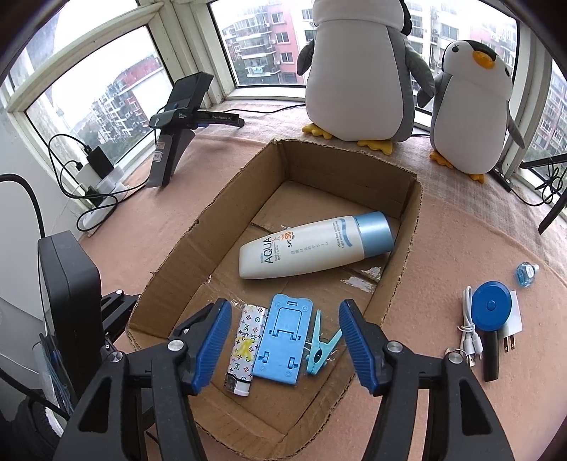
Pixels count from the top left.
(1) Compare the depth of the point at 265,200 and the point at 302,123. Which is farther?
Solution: point at 302,123
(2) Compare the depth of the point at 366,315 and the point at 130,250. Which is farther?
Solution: point at 130,250
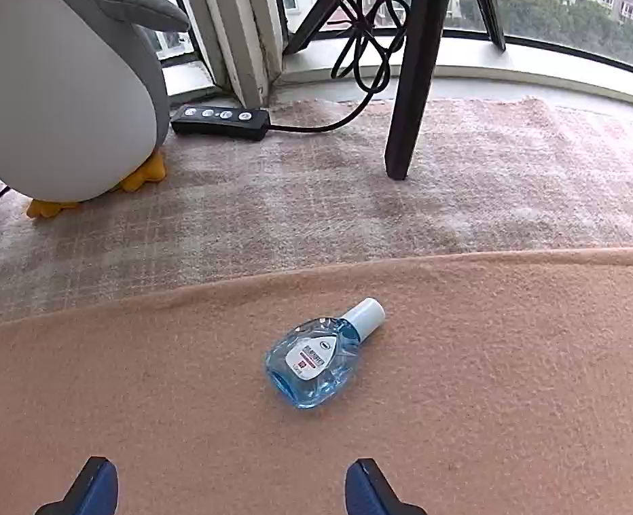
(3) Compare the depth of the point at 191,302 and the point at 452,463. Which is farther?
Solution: point at 191,302
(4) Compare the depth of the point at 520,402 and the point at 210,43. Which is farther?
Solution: point at 210,43
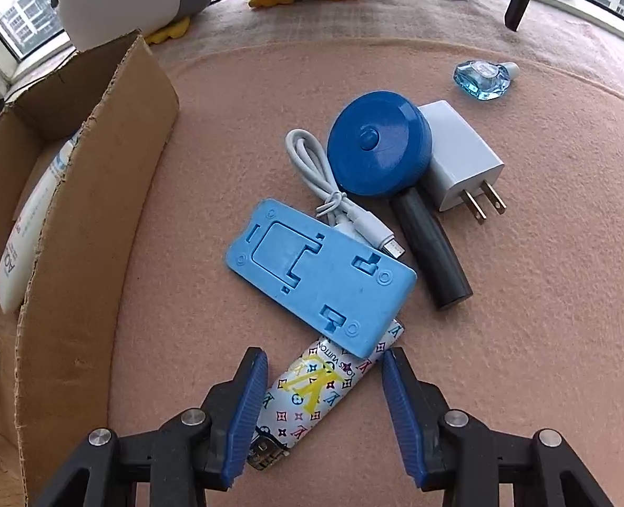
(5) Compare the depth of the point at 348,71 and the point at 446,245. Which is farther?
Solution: point at 348,71
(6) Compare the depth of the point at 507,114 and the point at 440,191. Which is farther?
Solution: point at 507,114
